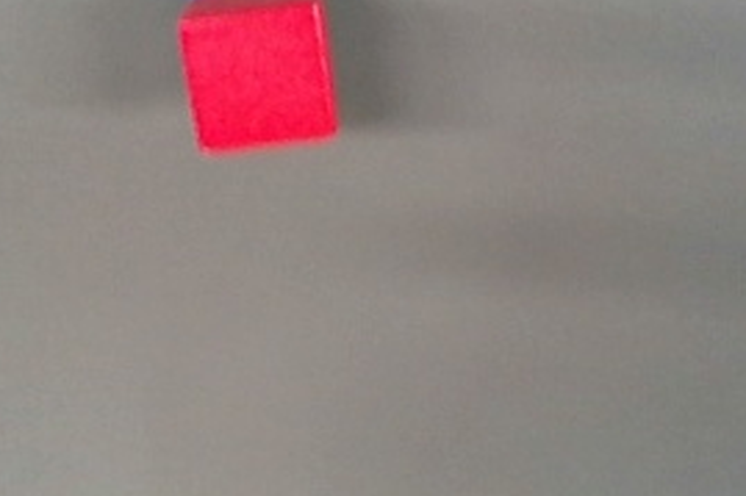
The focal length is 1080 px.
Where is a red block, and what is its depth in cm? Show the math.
Pixel: (250, 40)
Opposite edges: (187, 75), (327, 56)
Size in the image = √((327 − 187)² + (75 − 56)²) = 141 px
Real size ≈ 4.9 cm
Distance from the camera = focal length × real size / size in the image = 1080 × 4.9 / 141 = 37.5 cm
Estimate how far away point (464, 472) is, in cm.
54.1
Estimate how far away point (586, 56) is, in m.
0.462
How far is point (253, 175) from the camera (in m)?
0.483
